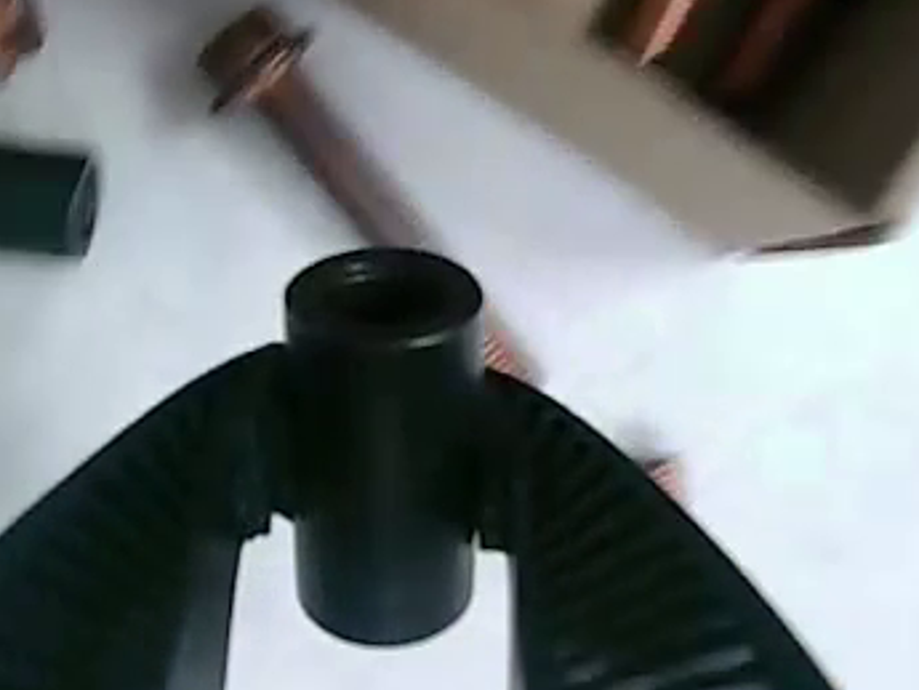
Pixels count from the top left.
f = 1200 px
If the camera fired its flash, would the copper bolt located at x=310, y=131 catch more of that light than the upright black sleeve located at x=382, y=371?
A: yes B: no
B
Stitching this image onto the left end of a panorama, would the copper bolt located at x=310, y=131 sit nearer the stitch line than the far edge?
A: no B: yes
A
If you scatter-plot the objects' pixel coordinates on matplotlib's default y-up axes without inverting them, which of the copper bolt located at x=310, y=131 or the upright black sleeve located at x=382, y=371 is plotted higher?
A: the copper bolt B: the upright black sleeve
B
